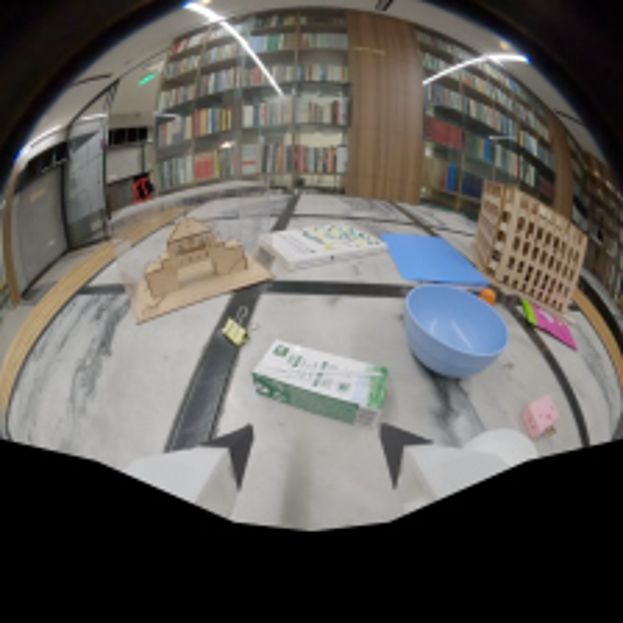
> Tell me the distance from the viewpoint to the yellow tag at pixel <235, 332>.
316 millimeters
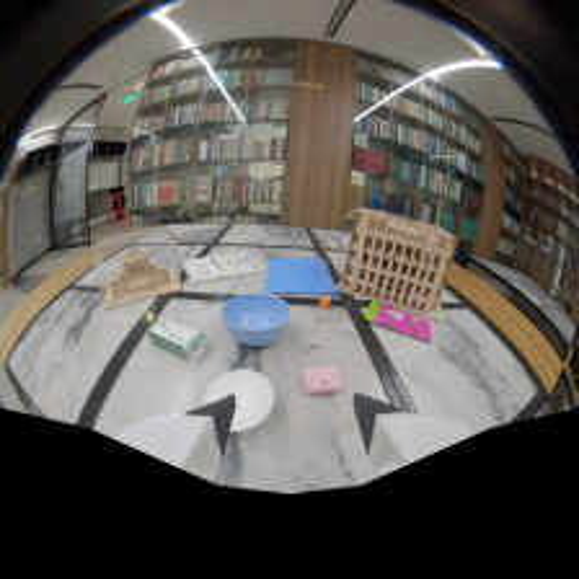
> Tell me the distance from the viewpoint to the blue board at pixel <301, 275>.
825 millimeters
